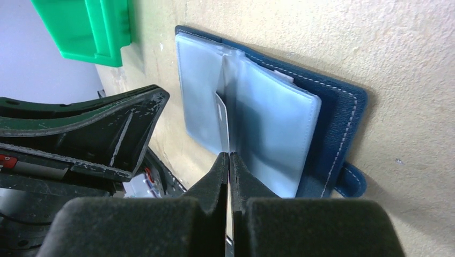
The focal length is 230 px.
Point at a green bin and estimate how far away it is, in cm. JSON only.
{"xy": [97, 37], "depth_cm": 25.7}
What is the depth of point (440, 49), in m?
0.076
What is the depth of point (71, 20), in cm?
30.3
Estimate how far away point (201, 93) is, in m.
0.187
